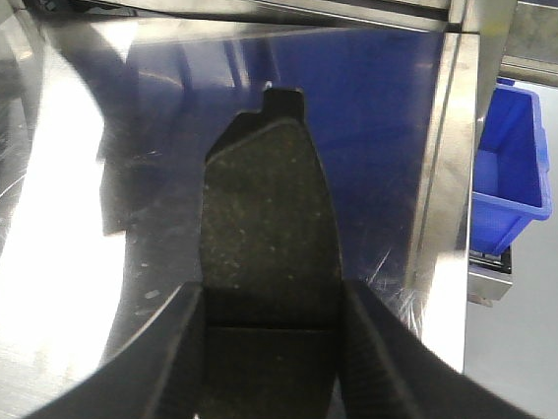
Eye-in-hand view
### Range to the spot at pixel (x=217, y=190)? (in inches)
4.7 inches.

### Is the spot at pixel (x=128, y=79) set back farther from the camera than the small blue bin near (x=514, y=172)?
no

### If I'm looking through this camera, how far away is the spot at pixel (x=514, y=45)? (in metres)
0.598 metres, roughly.

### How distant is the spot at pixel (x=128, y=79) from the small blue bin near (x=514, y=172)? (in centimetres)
Approximately 90.2 centimetres.

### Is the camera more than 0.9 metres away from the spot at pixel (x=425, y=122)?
no

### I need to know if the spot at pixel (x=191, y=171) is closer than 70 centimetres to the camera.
yes

